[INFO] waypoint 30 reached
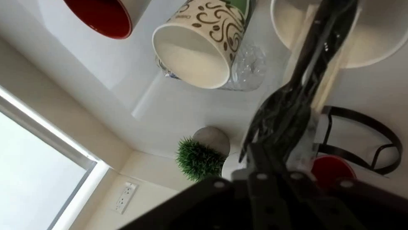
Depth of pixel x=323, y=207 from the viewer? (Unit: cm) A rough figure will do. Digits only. 10
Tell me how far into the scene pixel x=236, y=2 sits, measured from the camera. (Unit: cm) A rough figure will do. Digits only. 31
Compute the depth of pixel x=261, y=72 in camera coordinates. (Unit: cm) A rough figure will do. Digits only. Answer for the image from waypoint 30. 41
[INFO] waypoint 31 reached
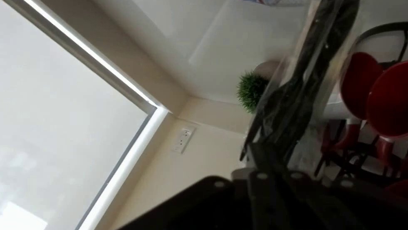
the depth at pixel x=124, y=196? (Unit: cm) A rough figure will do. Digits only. 107
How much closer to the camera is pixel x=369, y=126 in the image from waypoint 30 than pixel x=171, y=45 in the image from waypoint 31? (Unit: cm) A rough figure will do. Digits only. 45
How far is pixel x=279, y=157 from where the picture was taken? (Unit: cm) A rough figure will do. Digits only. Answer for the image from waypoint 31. 15
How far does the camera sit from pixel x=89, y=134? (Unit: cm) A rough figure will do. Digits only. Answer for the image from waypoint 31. 104
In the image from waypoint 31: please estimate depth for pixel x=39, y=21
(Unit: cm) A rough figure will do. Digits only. 91
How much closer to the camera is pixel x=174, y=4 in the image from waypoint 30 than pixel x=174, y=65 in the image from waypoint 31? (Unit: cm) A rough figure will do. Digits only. 56
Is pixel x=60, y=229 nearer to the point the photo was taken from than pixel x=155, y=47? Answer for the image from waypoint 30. No
